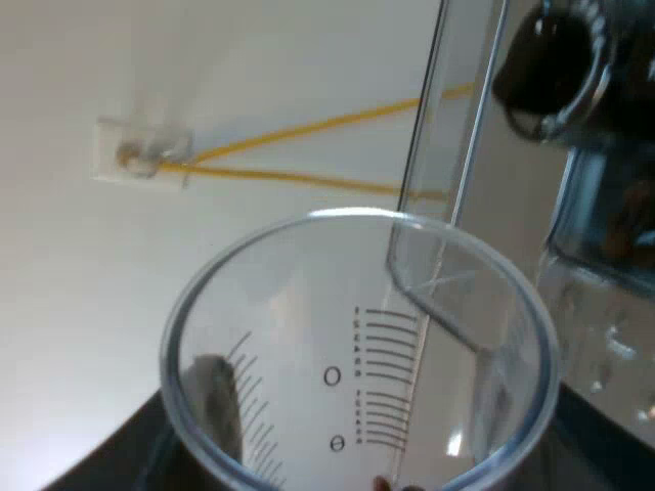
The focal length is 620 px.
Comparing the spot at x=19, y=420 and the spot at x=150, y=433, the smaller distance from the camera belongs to the spot at x=150, y=433.
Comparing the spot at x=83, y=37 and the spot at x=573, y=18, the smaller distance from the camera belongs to the spot at x=573, y=18.
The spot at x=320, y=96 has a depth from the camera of 0.854 meters.
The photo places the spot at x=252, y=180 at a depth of 0.859 meters.
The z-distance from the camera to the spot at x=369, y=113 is 0.876 meters.
